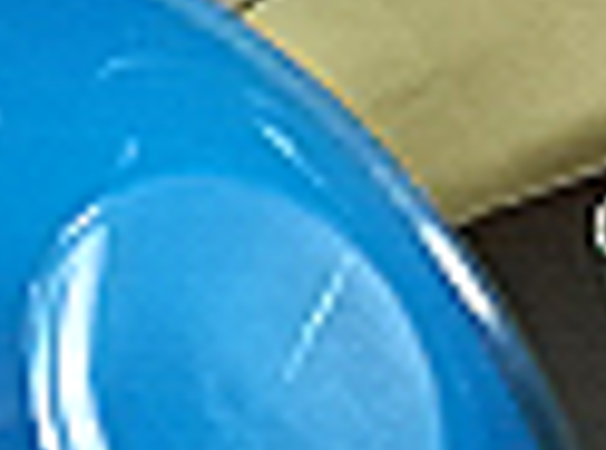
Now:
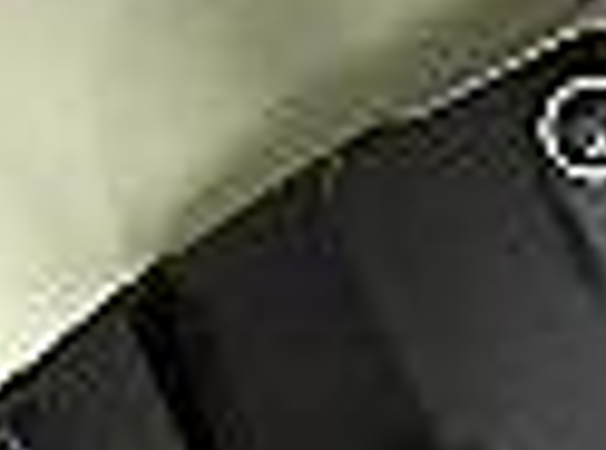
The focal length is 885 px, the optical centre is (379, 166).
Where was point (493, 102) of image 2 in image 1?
[564, 202]
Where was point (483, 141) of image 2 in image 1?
[552, 230]
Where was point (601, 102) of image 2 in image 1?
out of view
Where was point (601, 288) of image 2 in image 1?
out of view
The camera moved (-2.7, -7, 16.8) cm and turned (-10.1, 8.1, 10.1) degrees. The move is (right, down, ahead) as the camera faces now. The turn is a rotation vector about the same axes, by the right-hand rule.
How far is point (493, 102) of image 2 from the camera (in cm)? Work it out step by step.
In image 1: (564, 202)
Lens distortion: small
With the camera's turn undone = (564, 202) rotated by (10.1, -8.1, -10.1) degrees = (428, 25)
Parallax in y = 25 - 102 = -77 px
Pixels from centre = 25 - 166 = -141 px
Depth = (focal length * move down - pixels from centre * move ahead) / parallax = (885 * (-7) - (-141) * 16.8) / (-77) = (-6195 - (-2368.8)) / (-77) = -3826.2 / (-77) = 49.7 cm
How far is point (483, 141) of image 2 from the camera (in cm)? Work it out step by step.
In image 1: (552, 230)
Lens distortion: small
With the camera's turn undone = (552, 230) rotated by (10.1, -8.1, -10.1) degrees = (420, 54)
Parallax in y = 54 - 141 = -87 px
Pixels from centre = 54 - 166 = -112 px
Depth = (focal length * move down - pixels from centre * move ahead) / parallax = (885 * (-7) - (-112) * 16.8) / (-87) = (-6195 - (-1881.6)) / (-87) = -4313.4 / (-87) = 49.6 cm
